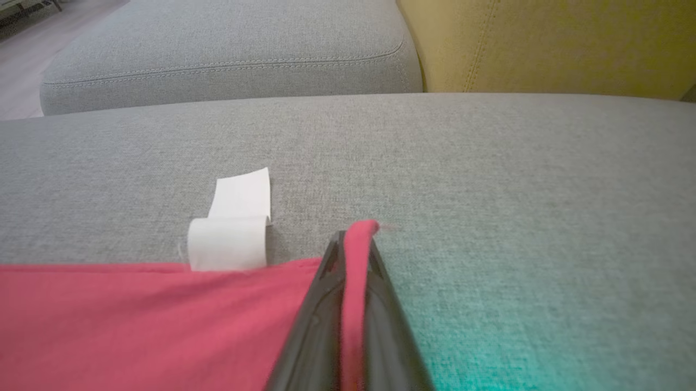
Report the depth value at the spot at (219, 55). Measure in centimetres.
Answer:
About 32.4 cm.
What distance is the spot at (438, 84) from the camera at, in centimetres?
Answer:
About 35.1 cm from the camera.
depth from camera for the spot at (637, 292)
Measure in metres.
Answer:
The spot at (637, 292) sits about 0.090 m away.
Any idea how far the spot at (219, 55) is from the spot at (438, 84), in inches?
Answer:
Roughly 11.0 in.
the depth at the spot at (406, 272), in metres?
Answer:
That's 0.095 m.
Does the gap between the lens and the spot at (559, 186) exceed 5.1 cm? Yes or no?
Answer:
Yes.
